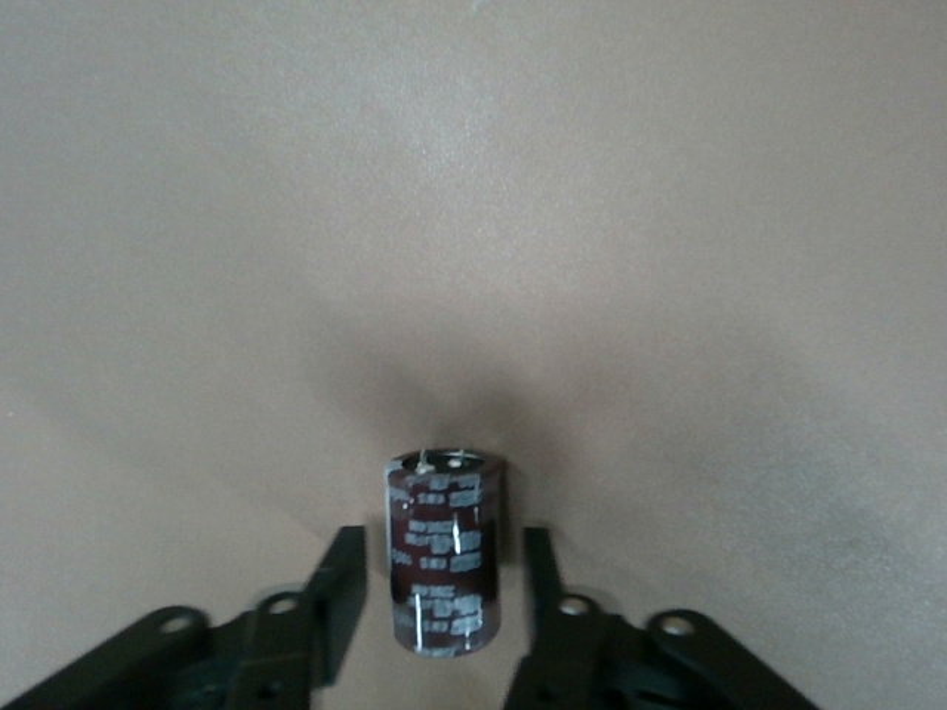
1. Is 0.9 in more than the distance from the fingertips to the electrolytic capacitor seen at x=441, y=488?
No.
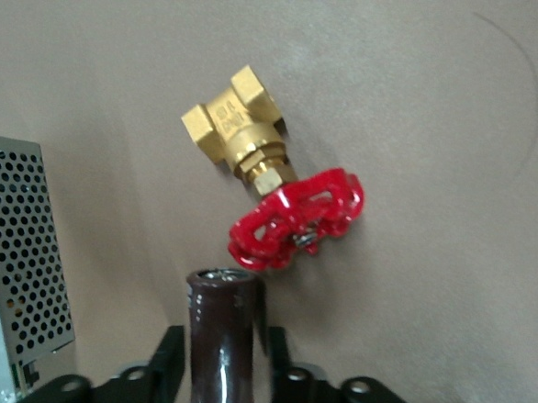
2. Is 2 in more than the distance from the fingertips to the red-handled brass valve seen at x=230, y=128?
No.
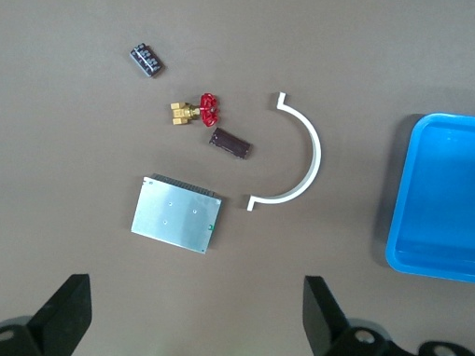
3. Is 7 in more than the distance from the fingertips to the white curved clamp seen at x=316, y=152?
No.
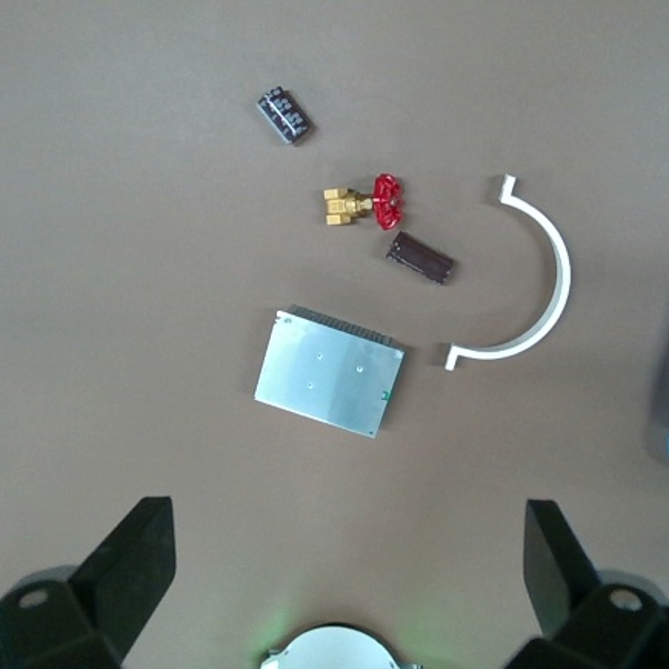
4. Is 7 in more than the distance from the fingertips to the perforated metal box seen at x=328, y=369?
No.
